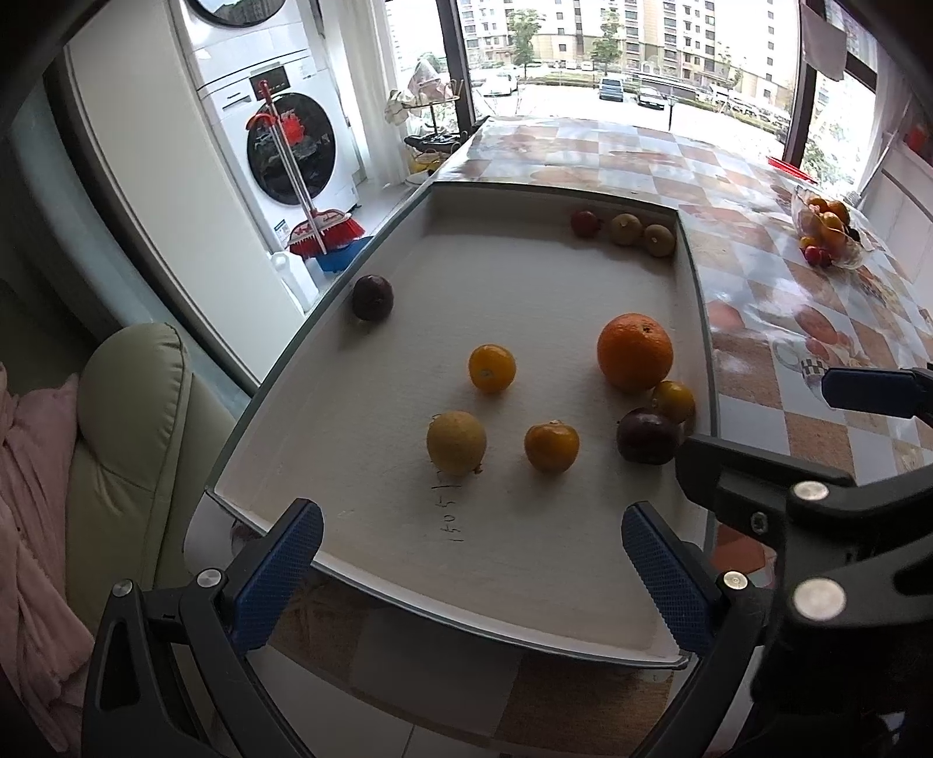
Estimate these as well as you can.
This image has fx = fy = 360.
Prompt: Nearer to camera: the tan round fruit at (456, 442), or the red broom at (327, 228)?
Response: the tan round fruit

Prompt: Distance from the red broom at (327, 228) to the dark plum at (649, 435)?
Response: 127.4 cm

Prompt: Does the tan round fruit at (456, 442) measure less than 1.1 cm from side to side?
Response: no

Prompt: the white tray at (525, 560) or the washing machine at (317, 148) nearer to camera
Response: the white tray

